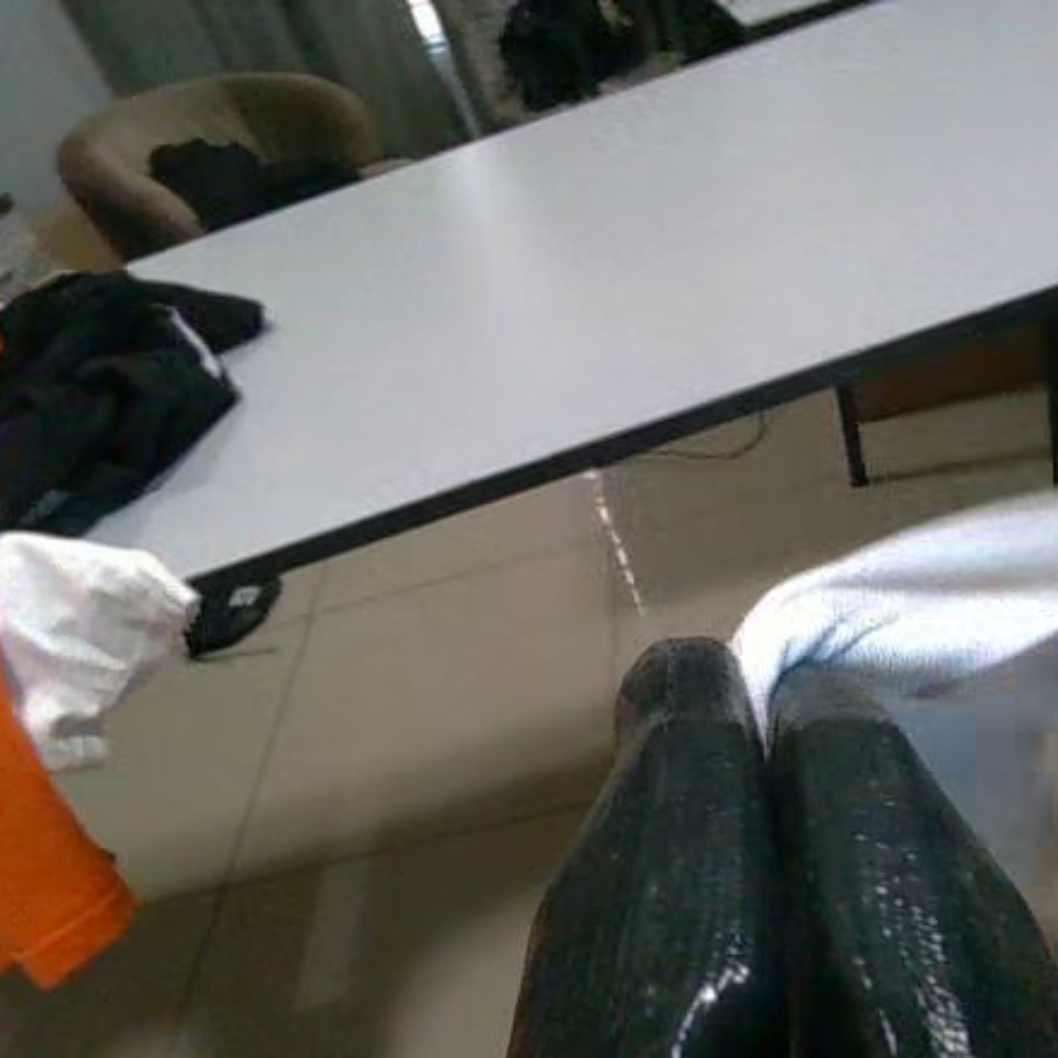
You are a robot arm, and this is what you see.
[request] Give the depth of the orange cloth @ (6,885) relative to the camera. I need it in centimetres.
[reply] 48.5 cm
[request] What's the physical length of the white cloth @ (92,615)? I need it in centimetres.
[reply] 11.1 cm
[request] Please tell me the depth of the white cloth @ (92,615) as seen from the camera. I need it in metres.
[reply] 0.474 m
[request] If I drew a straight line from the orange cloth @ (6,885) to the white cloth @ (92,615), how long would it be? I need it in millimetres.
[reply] 144 mm
